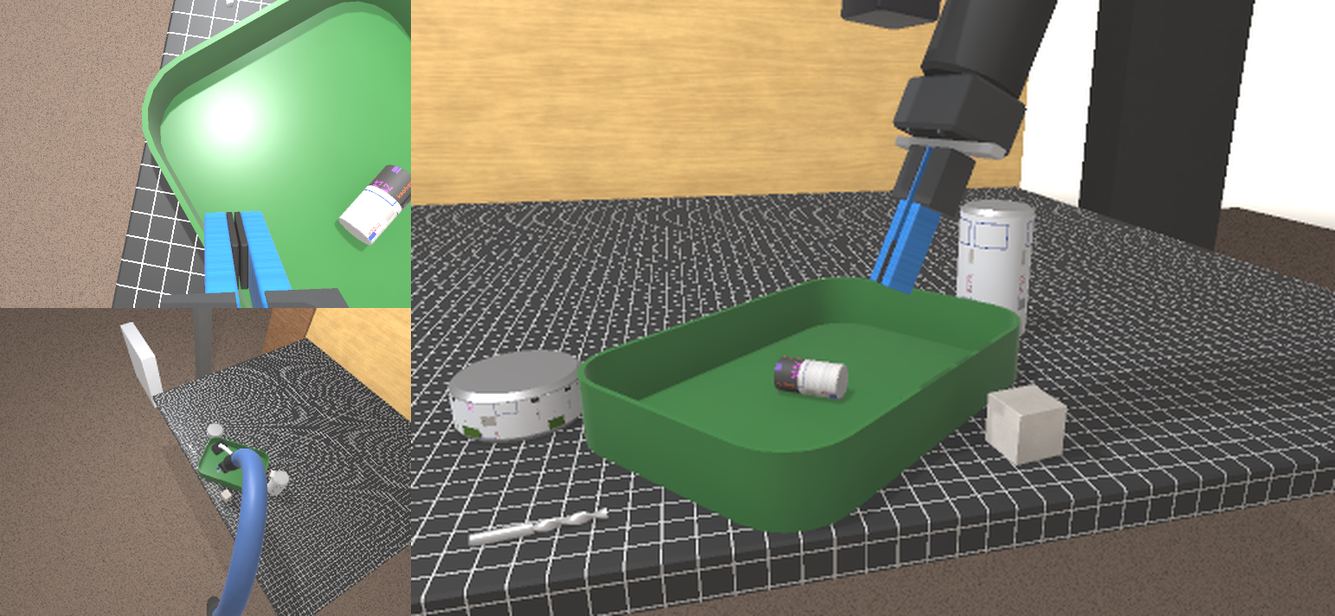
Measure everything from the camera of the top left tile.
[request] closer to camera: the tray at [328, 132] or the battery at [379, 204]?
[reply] Comparing the tray at [328, 132] and the battery at [379, 204], the smaller distance from the camera belongs to the battery.
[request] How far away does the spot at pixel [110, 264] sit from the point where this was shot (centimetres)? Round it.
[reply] The spot at pixel [110, 264] is at a depth of 103 centimetres.
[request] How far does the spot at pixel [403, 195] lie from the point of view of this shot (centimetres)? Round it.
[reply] From the viewpoint of this photo, the spot at pixel [403, 195] is 22 centimetres away.
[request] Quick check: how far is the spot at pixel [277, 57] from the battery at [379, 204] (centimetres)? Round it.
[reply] As the crow flies, the spot at pixel [277, 57] to the battery at [379, 204] is 13 centimetres.
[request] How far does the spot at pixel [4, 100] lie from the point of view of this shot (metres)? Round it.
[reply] The spot at pixel [4, 100] has a depth from the camera of 1.13 metres.
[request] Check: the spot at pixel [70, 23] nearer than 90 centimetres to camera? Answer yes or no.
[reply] no
